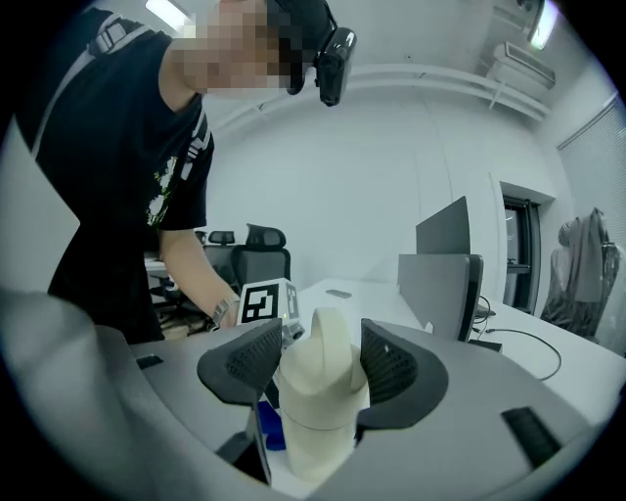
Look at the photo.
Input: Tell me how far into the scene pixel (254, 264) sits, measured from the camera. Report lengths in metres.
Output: That's 0.975 metres.
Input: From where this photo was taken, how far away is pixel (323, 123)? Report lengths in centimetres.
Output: Close to 144.0 centimetres.
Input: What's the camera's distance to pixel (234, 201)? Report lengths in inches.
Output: It's about 75.1 inches away.
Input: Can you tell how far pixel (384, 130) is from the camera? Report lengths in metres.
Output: I'd estimate 1.208 metres.
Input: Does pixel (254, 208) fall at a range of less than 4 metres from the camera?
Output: Yep.
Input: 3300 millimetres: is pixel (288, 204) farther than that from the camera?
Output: Nope.
